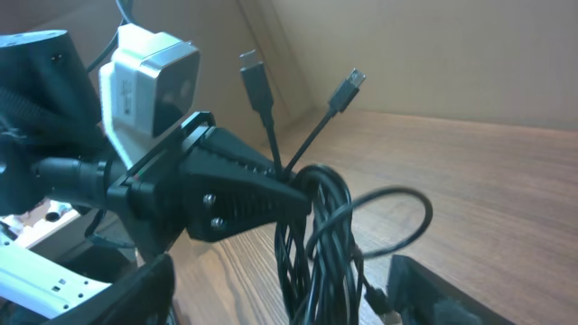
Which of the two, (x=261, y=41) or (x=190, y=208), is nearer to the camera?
(x=190, y=208)

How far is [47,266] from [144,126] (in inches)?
14.26

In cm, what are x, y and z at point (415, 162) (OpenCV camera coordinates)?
(28.1, 0.3, 63.1)

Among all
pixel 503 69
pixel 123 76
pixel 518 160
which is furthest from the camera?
pixel 503 69

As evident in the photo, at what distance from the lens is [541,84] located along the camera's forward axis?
52.6cm

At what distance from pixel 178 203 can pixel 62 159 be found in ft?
0.32

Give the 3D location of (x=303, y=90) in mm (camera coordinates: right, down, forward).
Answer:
(69, -272, 1124)

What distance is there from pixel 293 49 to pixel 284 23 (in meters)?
0.09

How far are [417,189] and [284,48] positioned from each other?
0.72 m

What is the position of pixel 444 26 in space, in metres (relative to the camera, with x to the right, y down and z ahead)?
(0.327, -0.278, 0.598)

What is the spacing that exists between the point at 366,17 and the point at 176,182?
721 mm

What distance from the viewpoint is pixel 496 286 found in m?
0.37

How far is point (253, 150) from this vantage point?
0.20 metres

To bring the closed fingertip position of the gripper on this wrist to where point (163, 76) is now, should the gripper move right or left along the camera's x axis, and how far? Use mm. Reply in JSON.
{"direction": "left", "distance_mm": 61}

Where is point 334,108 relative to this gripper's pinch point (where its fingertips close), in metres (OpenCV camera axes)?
(0.027, -0.064, 0.065)

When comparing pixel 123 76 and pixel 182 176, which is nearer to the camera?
pixel 123 76

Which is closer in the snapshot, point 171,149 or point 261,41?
point 171,149

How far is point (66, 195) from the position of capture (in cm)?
20.6

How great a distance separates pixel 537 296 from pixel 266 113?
0.40 meters

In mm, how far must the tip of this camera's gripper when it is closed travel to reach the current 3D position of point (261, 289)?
478

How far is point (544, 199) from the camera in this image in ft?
1.44

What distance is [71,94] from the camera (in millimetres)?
190

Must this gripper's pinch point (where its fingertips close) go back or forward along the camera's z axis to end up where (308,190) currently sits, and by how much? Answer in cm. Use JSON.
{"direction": "forward", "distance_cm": 8.4}

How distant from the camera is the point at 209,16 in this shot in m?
0.92

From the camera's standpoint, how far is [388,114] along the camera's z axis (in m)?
0.86

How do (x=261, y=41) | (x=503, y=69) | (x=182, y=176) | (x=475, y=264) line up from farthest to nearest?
(x=261, y=41)
(x=503, y=69)
(x=475, y=264)
(x=182, y=176)

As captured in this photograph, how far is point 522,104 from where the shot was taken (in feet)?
1.87
